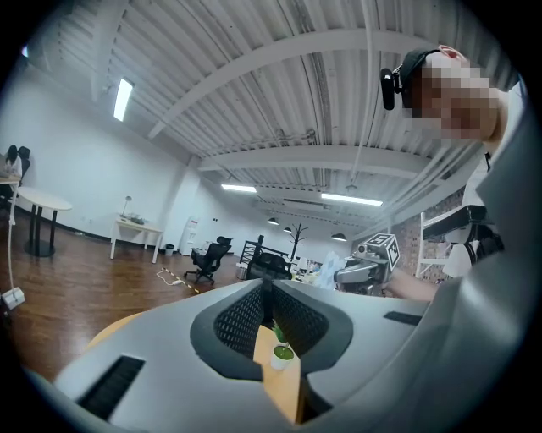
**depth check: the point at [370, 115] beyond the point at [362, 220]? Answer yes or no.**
no

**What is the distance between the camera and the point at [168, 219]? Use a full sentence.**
The point at [168, 219] has a depth from the camera of 3.01 m.

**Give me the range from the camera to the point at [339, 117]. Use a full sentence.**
The range from the camera to the point at [339, 117] is 1.36 m.

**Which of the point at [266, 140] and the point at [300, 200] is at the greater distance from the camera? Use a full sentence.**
Comparing how far the point at [266, 140] and the point at [300, 200] are from the camera, the farther is the point at [300, 200].

